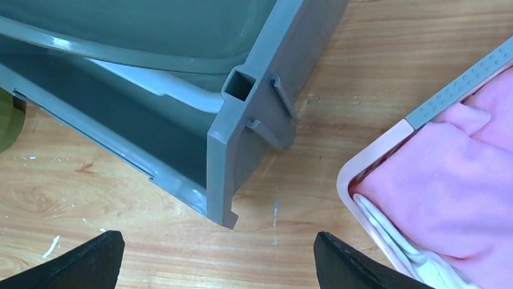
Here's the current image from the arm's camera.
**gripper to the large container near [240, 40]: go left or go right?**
right

